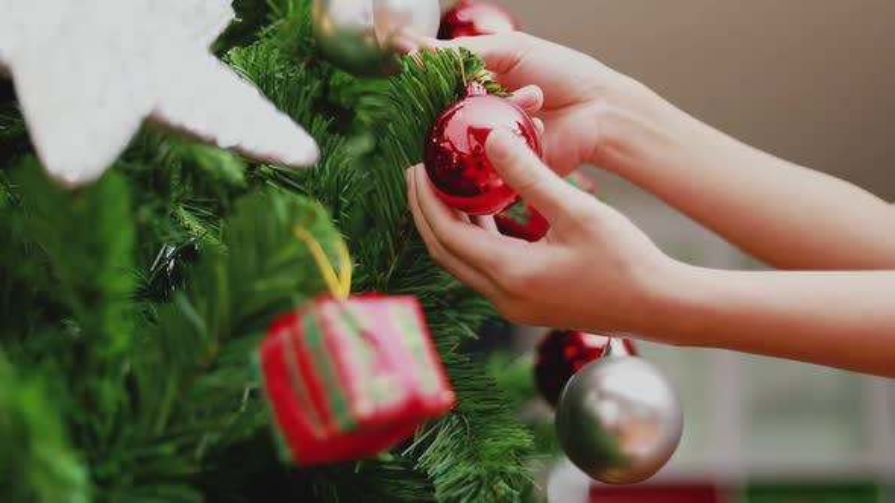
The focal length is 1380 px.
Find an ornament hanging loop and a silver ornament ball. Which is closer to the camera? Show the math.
Ornament hanging loop: at (326, 267), depth ≈ 49.2 cm
Silver ornament ball: at (619, 418), depth ≈ 70.6 cm
Depths: 49.2 < 70.6
Answer: ornament hanging loop
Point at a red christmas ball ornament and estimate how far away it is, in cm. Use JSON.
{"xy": [469, 152], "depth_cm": 61.4}
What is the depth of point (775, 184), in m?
0.861
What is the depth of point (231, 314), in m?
0.479
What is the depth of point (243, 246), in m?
0.475
